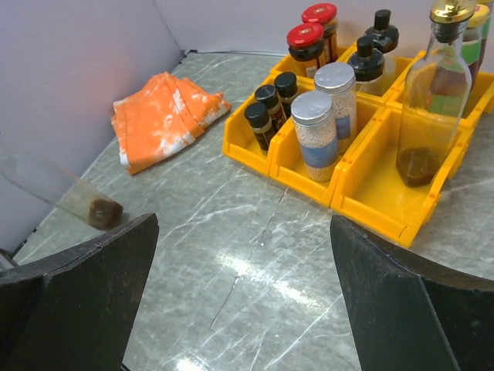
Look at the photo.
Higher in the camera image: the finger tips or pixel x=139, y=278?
the finger tips
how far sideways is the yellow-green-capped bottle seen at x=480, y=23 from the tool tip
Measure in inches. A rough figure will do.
right by 11 in
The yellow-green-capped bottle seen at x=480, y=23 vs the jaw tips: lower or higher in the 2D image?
higher
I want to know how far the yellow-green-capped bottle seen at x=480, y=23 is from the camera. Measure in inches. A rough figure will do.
about 14 in
